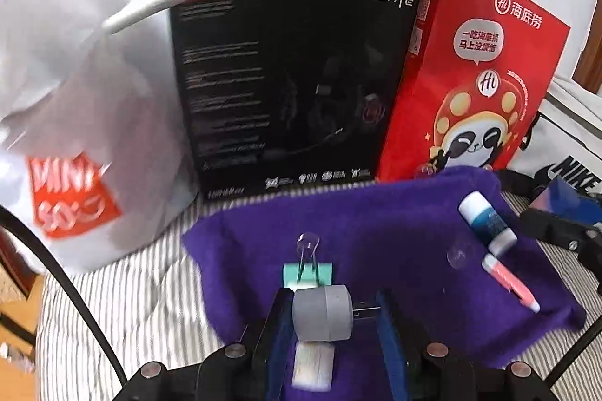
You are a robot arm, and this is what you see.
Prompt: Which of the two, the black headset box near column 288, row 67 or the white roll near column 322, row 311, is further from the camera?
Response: The more distant is the black headset box.

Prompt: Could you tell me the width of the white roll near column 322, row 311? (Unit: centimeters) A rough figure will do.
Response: Something like 2 centimeters.

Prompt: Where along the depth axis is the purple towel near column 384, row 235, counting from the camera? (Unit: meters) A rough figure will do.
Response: Depth: 0.29 meters.

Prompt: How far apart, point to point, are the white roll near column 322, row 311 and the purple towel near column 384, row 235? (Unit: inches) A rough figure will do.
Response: About 8 inches, straight-line.

